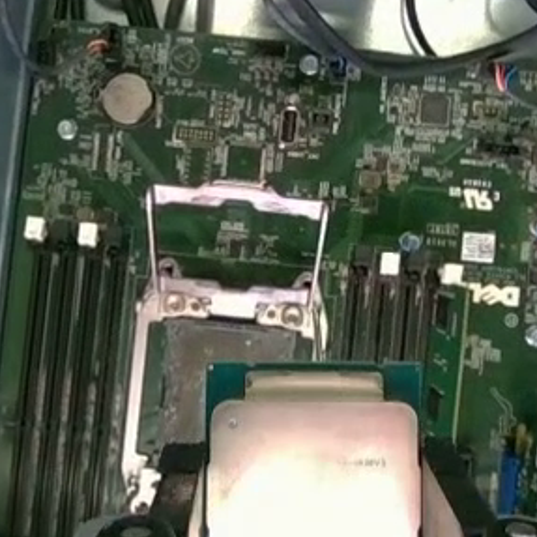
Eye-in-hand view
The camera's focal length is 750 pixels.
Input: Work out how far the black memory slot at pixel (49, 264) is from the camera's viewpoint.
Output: 0.293m.
